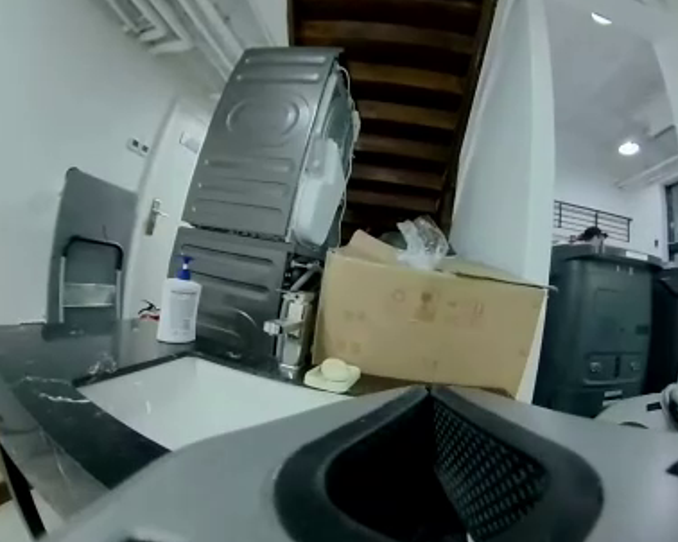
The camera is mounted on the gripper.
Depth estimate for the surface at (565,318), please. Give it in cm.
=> about 78.3 cm
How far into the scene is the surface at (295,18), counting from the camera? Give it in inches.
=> about 56.6 in
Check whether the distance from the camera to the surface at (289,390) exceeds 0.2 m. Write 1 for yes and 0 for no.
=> 1
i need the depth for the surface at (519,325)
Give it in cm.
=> about 52.4 cm
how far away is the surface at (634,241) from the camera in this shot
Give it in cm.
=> about 348.4 cm
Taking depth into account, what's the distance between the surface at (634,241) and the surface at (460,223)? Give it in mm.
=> about 5403 mm
